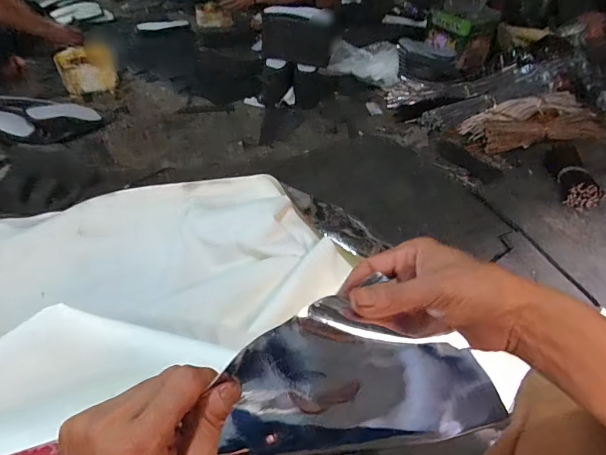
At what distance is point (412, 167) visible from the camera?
126.0cm

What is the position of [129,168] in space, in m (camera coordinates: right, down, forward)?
(-0.536, -0.182, 1.212)

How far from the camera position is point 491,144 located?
1368 mm

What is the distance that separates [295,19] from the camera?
4.940ft

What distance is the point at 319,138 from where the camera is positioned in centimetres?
145.0

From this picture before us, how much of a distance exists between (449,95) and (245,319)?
4.049 feet

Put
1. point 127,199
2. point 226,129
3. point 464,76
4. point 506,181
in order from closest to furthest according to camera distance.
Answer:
point 127,199, point 506,181, point 226,129, point 464,76

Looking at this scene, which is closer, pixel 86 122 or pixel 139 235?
pixel 139 235

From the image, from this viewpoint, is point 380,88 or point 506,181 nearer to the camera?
point 506,181

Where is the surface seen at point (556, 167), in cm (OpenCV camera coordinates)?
(82.2, -19.5, 127.7)

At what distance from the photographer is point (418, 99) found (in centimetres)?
159.1

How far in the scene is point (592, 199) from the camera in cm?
112.3

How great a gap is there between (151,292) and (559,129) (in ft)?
4.551

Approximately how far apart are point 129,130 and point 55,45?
0.586 m

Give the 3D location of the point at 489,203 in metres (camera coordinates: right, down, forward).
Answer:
(0.550, -0.070, 1.164)

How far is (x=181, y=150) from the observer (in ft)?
4.316

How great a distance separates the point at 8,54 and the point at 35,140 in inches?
21.92

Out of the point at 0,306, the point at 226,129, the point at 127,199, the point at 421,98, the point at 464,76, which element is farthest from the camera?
the point at 464,76

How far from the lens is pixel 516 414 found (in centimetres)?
40.3

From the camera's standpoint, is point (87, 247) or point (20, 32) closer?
point (87, 247)

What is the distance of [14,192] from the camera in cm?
106.8

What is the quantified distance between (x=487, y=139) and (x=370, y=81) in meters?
0.519

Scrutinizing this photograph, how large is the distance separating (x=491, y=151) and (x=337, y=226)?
715mm
